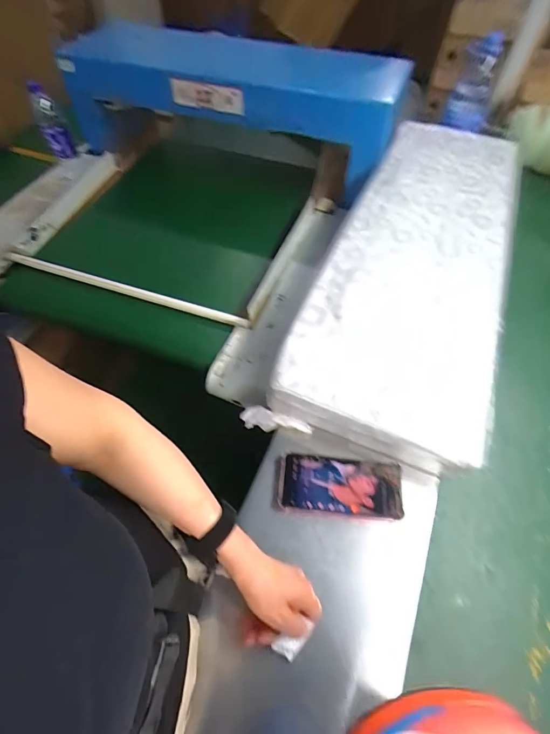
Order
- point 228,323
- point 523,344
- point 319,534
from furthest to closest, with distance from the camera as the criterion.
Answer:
point 228,323, point 523,344, point 319,534

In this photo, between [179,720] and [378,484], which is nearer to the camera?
[179,720]

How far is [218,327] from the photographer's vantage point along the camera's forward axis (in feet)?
2.510

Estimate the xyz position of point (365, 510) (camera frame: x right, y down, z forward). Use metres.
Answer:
(0.118, 0.187, 0.484)

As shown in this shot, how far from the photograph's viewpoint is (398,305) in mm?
616

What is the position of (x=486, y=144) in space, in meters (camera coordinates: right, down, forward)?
(0.558, -0.586, 0.982)

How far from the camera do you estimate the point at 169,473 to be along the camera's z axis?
35.8 cm

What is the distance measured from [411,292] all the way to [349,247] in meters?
0.153

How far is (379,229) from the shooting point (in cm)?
72.3

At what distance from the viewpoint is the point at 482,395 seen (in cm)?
52.6

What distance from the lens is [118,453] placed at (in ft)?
1.087

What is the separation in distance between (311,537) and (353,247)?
509mm

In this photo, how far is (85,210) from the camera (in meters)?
1.036

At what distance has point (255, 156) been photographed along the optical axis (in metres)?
1.133

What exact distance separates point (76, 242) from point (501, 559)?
1267 millimetres

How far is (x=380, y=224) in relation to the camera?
729 millimetres

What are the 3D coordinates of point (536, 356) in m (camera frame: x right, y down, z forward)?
(0.426, -0.017, 0.607)

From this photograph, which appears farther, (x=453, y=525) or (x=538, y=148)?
(x=538, y=148)

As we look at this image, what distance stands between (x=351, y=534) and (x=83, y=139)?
4.380ft

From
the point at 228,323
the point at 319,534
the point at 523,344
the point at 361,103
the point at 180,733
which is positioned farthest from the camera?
the point at 361,103

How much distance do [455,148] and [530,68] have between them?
678 mm

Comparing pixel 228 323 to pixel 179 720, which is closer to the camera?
pixel 179 720
